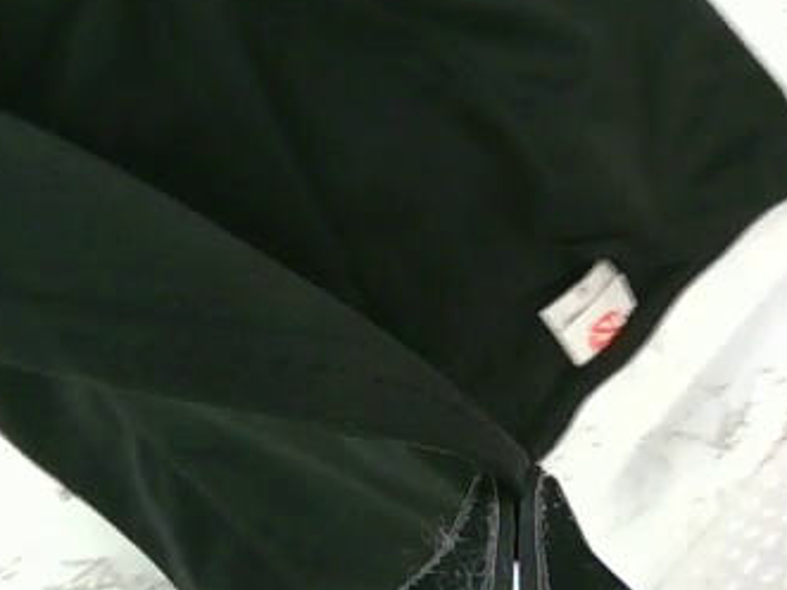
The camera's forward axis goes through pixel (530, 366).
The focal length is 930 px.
What is the position of the white label in metres, measured from the camera along the axes x right, y forward, z up? -> (0.019, 0.316, 0.017)
